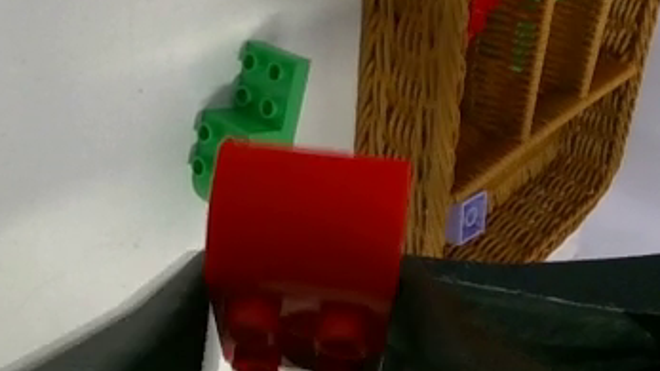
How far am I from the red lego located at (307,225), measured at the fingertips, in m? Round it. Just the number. 0.03
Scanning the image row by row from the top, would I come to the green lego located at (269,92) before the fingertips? yes
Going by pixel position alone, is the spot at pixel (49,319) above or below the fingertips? below
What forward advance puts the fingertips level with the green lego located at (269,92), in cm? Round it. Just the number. 15
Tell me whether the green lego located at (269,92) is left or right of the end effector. left
